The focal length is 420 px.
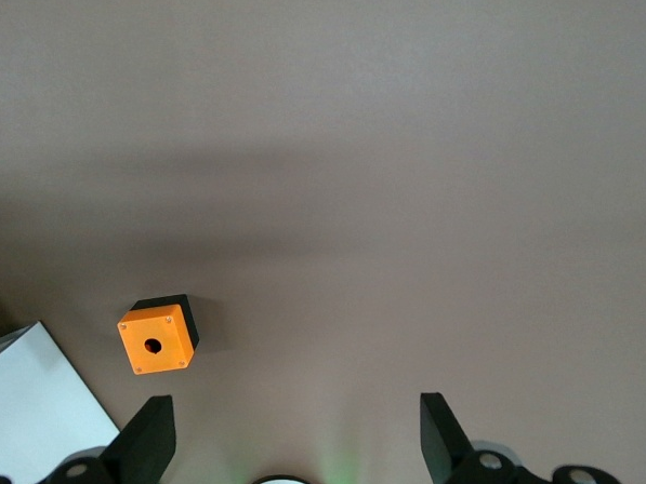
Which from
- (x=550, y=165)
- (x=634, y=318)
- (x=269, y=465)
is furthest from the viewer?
(x=269, y=465)

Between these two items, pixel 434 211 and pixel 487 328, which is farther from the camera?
pixel 487 328

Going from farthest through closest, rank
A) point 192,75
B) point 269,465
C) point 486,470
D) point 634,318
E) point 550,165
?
1. point 269,465
2. point 634,318
3. point 550,165
4. point 192,75
5. point 486,470

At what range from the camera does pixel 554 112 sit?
50.5 cm

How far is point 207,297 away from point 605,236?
21.54 inches

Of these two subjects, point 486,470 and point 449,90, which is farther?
point 449,90

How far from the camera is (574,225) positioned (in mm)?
551

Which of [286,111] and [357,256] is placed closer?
[286,111]

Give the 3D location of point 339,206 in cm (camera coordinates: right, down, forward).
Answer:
(2.1, -4.5, 54.0)

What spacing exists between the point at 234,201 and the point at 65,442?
15.04 inches

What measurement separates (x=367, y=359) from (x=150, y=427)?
51.3cm

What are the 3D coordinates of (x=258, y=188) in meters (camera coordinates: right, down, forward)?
(-0.082, -0.068, 0.530)

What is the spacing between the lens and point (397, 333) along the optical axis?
0.60 meters

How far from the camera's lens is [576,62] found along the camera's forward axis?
19.18 inches

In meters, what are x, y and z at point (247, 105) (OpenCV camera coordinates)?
(-0.090, -0.162, 0.498)

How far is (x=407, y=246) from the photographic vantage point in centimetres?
55.9

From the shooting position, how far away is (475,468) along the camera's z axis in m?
0.10

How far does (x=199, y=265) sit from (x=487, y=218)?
38.6 centimetres

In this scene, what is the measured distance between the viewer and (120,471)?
0.367 ft

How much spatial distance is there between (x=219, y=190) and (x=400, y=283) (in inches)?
10.69

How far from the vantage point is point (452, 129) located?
0.51 meters

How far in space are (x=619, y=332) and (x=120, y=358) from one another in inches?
28.80

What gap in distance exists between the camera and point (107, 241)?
0.55 m
